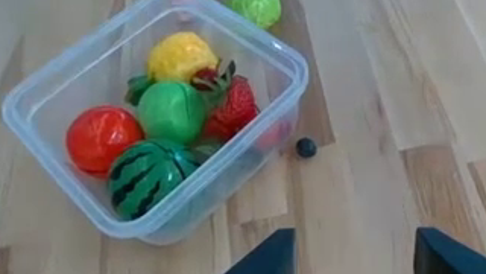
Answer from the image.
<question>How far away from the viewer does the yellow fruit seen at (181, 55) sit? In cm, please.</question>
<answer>39.2 centimeters</answer>
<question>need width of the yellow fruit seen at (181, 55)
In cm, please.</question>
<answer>5.3 centimeters</answer>
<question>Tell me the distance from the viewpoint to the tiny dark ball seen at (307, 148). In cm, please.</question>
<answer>37.8 centimeters</answer>
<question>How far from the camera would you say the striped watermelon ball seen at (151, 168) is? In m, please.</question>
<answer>0.325 meters</answer>
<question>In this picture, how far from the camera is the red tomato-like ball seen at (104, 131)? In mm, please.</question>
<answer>351 millimeters</answer>
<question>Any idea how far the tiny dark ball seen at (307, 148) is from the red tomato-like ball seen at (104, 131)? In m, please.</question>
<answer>0.148 meters</answer>
